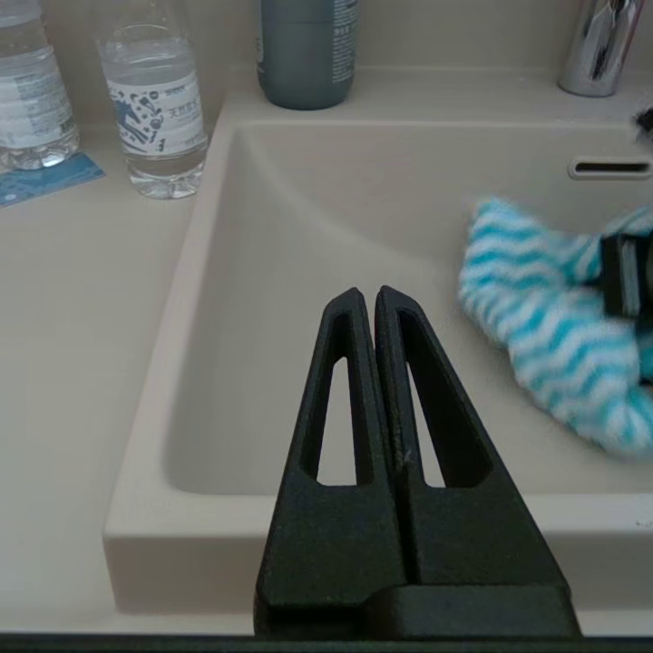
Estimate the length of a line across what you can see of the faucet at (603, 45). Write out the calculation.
True size ~ 4.5 cm
Opposite edges: (574, 36), (627, 53)
Size in pixels = sqrt((627 - 574)**2 + (53 - 36)**2) = 56 px
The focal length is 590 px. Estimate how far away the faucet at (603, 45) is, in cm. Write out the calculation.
Depth = focal length * true size / size in pixels = 590 * 4.5 / 56 = 47.4 cm
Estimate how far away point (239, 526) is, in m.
0.20
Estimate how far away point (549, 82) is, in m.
0.51
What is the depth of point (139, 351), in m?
0.35
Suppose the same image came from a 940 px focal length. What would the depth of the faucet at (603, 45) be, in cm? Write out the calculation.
Depth = focal length * true size / size in pixels = 940 * 4.5 / 56 = 75.5 cm
